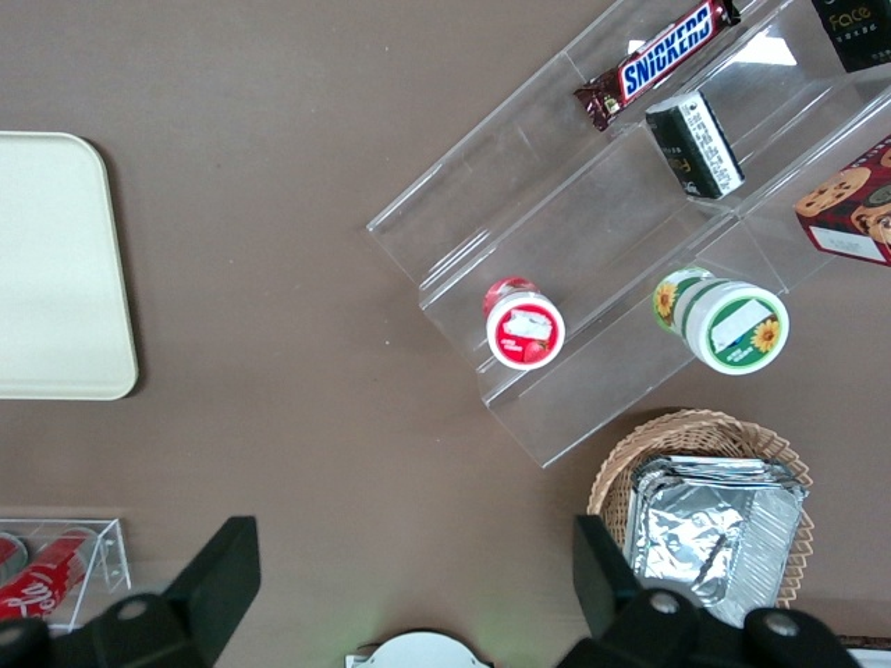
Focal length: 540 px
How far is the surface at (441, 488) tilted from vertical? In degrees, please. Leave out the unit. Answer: 90
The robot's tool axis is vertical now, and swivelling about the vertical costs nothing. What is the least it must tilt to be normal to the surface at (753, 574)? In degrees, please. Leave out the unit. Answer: 39
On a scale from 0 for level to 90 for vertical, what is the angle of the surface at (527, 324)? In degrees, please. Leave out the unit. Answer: 4
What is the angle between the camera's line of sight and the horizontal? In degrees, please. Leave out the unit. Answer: 73
